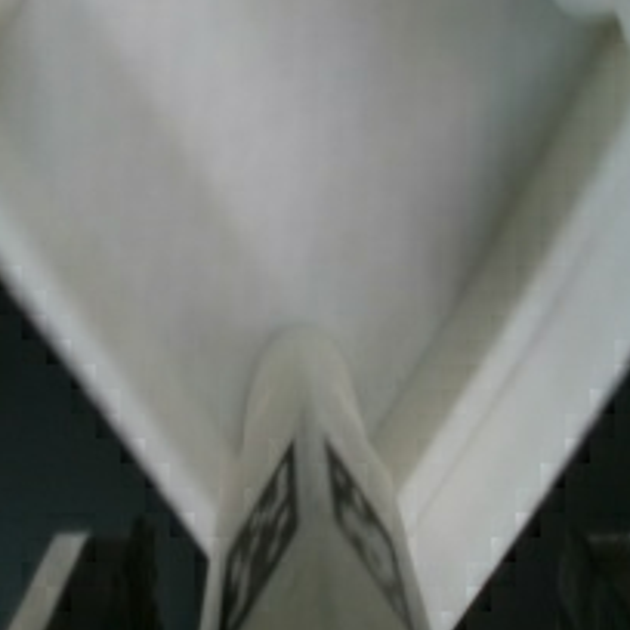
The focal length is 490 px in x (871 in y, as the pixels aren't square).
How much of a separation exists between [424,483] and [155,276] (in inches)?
3.22

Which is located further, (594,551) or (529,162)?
(529,162)

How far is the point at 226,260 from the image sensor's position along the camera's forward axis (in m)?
0.141

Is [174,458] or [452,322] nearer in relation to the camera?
[174,458]

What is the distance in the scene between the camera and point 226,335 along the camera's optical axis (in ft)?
0.474

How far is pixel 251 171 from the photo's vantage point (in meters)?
0.138

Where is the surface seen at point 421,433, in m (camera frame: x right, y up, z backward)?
(0.029, -0.018, -0.133)

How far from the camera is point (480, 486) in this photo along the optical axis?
129mm

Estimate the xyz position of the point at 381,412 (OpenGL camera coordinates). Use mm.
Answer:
(21, -17, -151)

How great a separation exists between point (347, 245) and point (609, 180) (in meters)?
0.068

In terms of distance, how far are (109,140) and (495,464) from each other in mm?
115

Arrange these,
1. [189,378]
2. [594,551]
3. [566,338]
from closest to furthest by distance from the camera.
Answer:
1. [594,551]
2. [566,338]
3. [189,378]

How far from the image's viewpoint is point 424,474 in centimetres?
12.9

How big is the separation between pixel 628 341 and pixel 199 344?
117mm

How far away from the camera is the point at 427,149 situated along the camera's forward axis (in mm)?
140

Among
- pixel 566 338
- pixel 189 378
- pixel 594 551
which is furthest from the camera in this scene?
pixel 189 378

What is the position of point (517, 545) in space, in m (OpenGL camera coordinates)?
(0.068, -0.043, -0.163)

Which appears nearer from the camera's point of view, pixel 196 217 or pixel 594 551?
pixel 594 551

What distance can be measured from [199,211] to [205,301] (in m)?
0.015

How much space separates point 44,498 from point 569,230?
15.7 cm

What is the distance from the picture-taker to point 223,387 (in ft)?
0.482

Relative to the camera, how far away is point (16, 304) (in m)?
0.142

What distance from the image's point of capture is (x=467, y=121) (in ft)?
0.457
